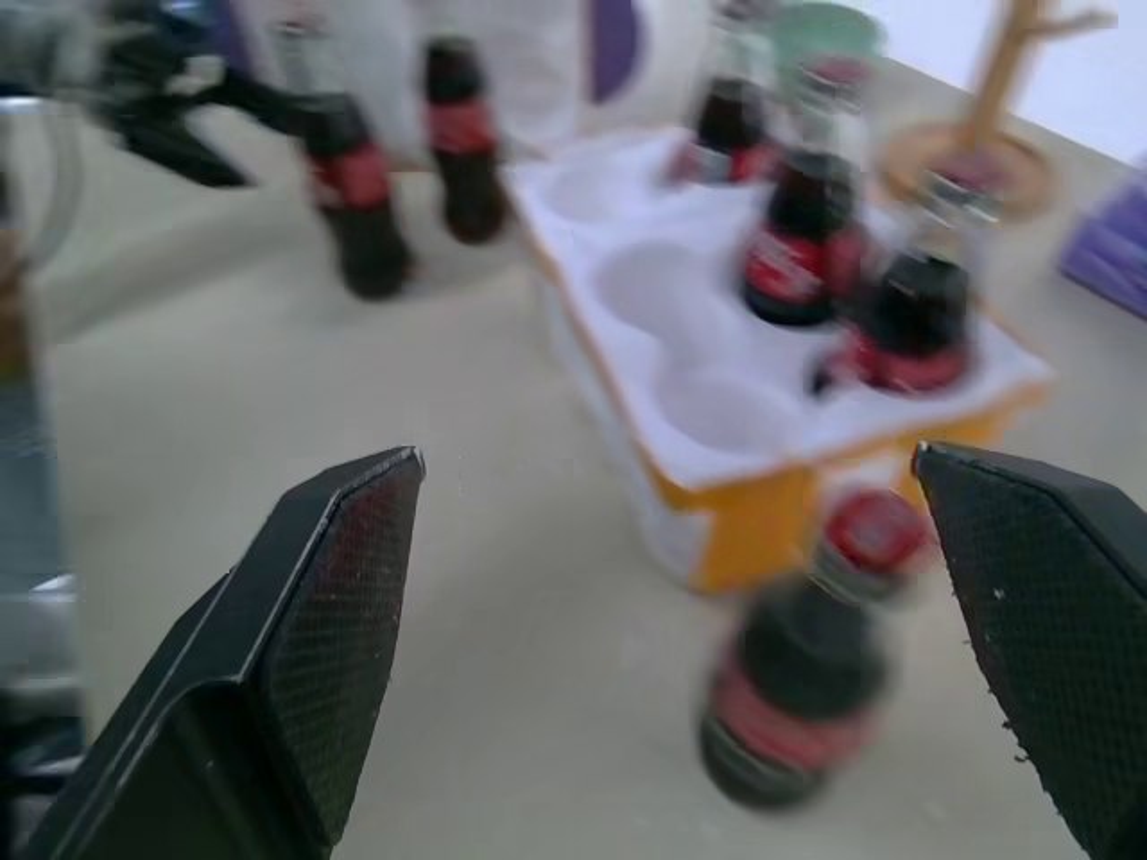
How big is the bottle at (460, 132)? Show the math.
Physical size ~ 14.2 cm
Opposite edges: (444, 35), (480, 242)
Size in pixels = sqrt((480 - 444)**2 + (242 - 35)**2) = 210 px
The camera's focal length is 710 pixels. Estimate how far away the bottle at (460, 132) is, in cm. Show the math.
Depth = focal length * physical size / size in pixels = 710 * 14.2 / 210 = 48.0 cm
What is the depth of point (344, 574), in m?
0.07
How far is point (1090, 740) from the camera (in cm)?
6.6
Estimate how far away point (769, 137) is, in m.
0.39
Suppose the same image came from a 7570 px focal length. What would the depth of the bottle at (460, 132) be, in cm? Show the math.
Depth = focal length * physical size / size in pixels = 7570 * 14.2 / 210 = 511.9 cm
